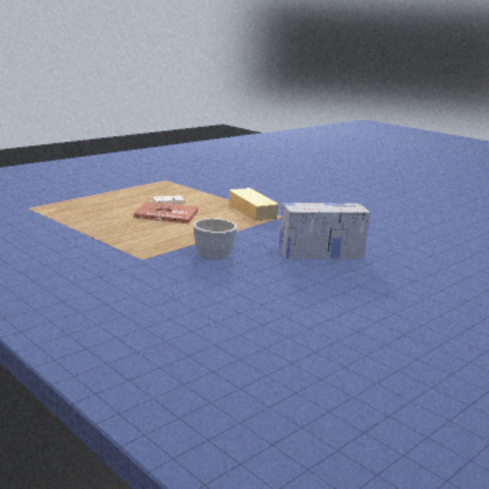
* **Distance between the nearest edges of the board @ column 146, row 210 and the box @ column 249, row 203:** 7 cm
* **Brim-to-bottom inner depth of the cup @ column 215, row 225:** 4 cm
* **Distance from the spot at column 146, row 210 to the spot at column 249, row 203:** 17 cm
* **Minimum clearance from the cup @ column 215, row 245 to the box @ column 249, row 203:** 14 cm
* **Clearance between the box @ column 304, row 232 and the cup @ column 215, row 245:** 7 cm
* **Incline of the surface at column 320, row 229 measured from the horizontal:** 90°
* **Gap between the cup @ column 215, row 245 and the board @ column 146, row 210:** 10 cm
